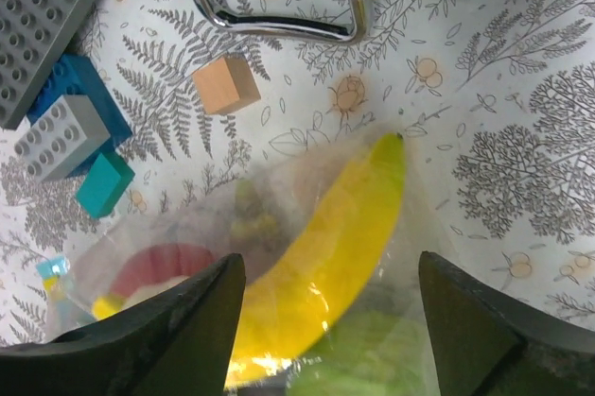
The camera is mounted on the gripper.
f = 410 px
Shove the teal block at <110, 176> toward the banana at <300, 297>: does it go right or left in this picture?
right
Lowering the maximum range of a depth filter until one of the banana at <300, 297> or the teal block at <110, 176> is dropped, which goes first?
the teal block
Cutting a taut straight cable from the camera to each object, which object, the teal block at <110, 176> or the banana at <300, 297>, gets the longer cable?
the teal block
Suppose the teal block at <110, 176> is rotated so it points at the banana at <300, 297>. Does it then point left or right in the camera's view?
right
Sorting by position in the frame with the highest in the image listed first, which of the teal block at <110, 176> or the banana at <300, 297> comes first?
the teal block
